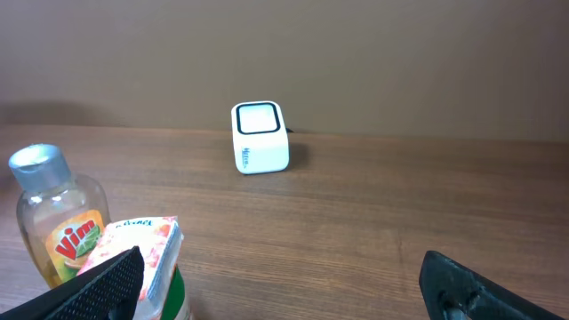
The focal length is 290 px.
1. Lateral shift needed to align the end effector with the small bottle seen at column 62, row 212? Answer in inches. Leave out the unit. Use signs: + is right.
-6.7
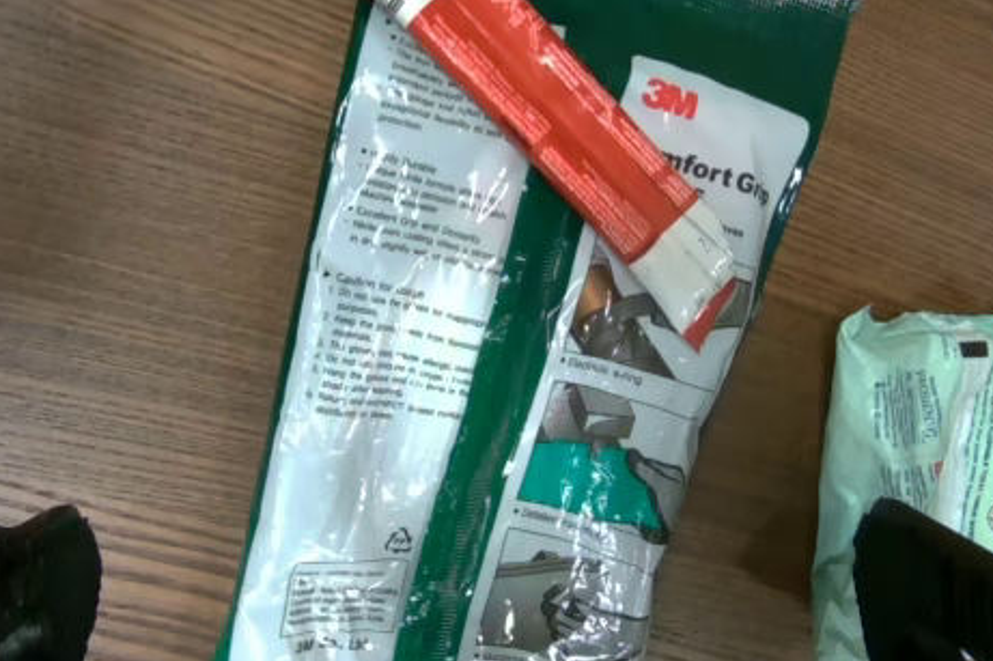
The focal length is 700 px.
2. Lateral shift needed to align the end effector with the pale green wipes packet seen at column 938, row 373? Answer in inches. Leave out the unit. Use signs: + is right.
5.2
